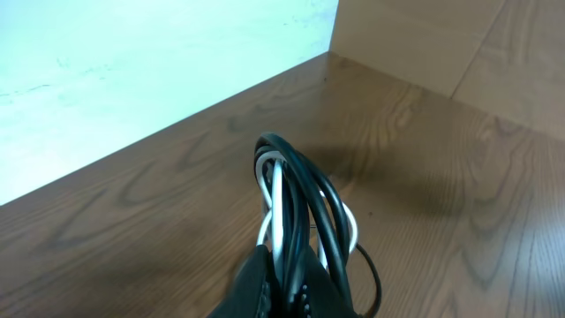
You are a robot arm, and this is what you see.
i need the depth for the surface at (215, 112)
Measure in inches. I'd estimate 23.9 in.
ok so the surface at (177, 85) and the surface at (214, 301), which one is further away from the camera in this shot The surface at (177, 85) is further.
Which is the closer of the two, the surface at (399, 40) or the surface at (500, 295)? The surface at (500, 295) is closest.
How much distance lies between the surface at (23, 33) and the surface at (177, 85), point to point? Measure in inches. Best guess: 9.0 in.
From the surface at (500, 295), how far is the surface at (215, 112)? Measure in inches. Best guess: 22.2 in.
